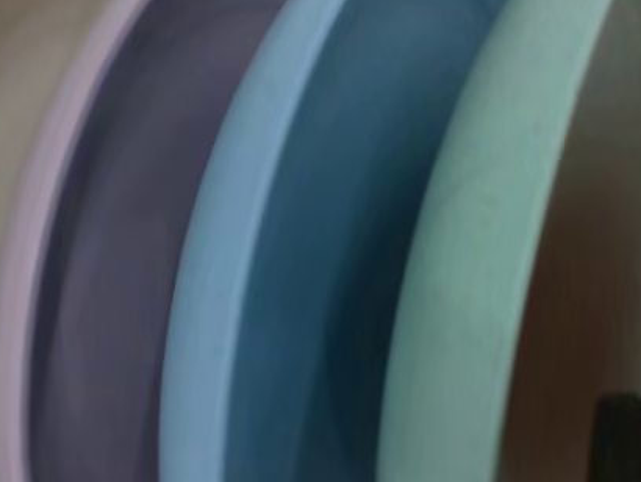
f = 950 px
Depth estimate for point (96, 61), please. I'd say 0.163 meters.
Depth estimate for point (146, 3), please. I'd say 0.169 meters.
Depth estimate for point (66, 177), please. I'd say 0.159 meters.
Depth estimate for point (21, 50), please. I'd say 0.204 meters.
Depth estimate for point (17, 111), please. I'd say 0.207 meters.
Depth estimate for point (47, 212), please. I'd say 0.157 meters.
